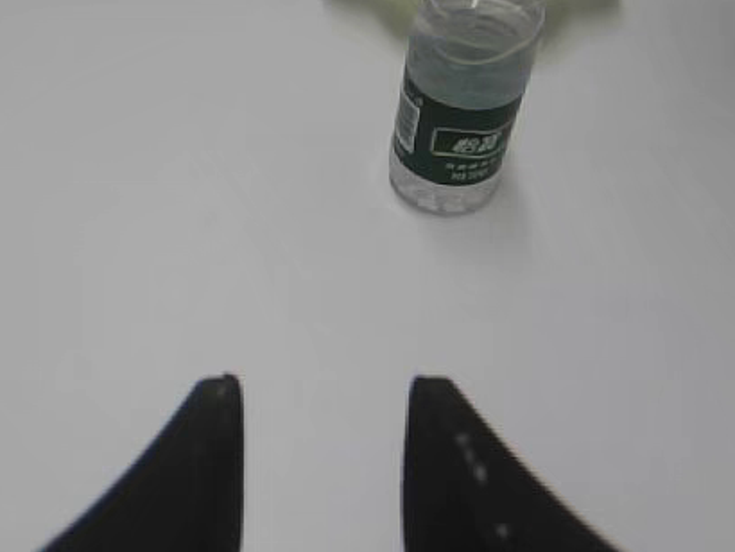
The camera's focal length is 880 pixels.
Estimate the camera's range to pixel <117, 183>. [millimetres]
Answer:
roughly 452 millimetres
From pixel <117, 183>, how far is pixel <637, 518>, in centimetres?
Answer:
roughly 28.8 centimetres
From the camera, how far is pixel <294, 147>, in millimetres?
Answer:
roughly 478 millimetres
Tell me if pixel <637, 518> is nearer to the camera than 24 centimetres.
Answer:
no
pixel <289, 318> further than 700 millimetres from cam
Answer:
no
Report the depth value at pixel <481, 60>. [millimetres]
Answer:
roughly 378 millimetres
